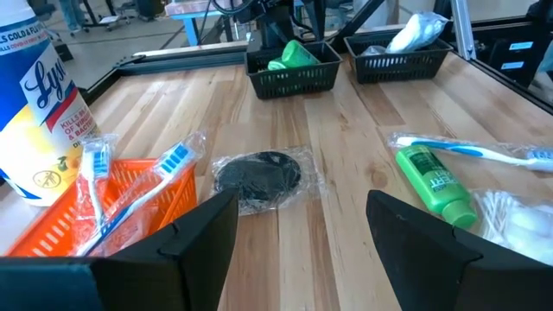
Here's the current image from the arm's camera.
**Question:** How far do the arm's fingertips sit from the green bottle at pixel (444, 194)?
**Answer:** 19.7 cm

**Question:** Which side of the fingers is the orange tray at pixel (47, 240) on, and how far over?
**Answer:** Left: 20.0 cm

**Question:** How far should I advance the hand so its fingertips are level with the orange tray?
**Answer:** 9.2 cm

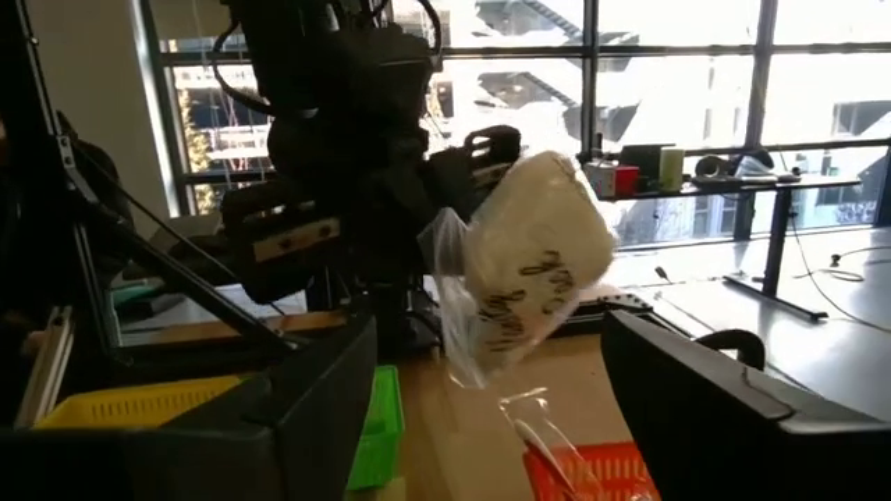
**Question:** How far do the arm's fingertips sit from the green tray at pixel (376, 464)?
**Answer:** 30.5 cm

